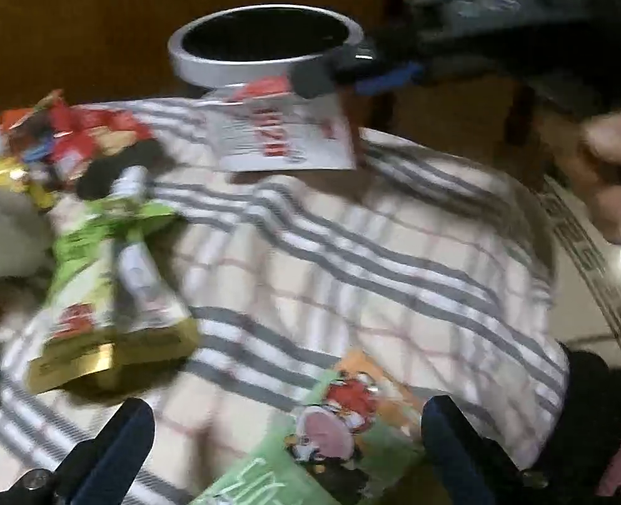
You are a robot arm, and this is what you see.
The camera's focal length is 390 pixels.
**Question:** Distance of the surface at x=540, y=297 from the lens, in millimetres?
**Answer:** 196 mm.

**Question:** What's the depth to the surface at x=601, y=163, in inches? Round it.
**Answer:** 6 in.

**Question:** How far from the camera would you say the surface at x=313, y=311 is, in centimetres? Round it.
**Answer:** 18 cm.

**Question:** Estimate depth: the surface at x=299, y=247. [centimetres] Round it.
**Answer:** 21 cm.

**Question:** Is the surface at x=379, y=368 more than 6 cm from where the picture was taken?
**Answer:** Yep.

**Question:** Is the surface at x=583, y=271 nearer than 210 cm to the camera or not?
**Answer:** Yep.

